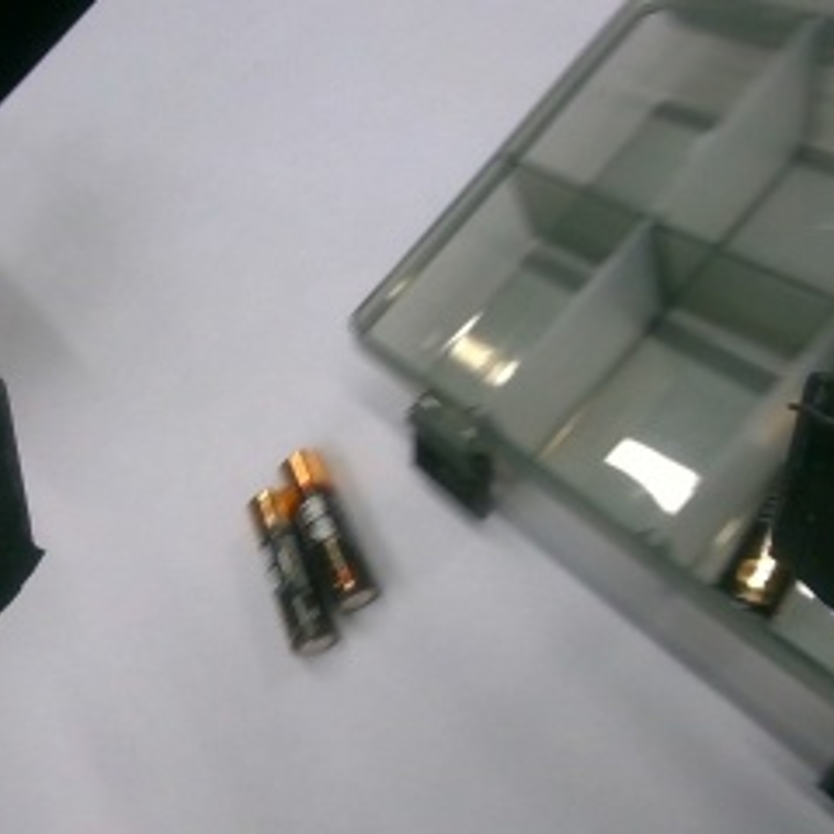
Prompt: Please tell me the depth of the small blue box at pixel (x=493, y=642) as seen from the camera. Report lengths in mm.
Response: I can't find the small blue box in this picture.

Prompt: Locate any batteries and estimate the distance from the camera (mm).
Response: (x=311, y=554), 216 mm

